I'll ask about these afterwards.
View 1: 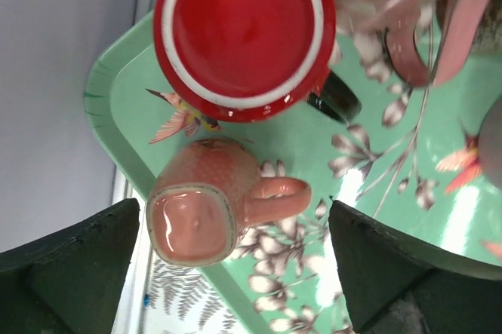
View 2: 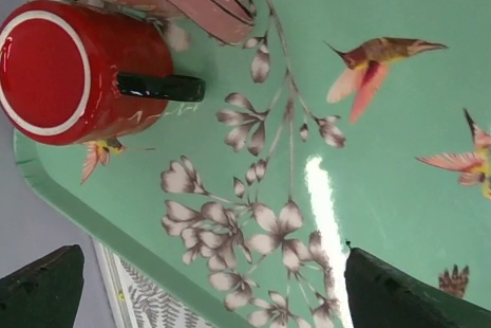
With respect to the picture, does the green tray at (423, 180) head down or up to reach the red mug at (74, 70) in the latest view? up
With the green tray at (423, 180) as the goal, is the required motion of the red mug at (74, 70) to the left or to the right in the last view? right
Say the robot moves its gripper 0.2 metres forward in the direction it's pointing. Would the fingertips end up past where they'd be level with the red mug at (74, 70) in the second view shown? yep
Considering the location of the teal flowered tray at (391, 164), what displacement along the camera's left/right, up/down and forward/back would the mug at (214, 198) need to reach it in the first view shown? right 0.120 metres; up 0.016 metres; forward 0.077 metres
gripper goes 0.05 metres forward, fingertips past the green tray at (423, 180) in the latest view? nope
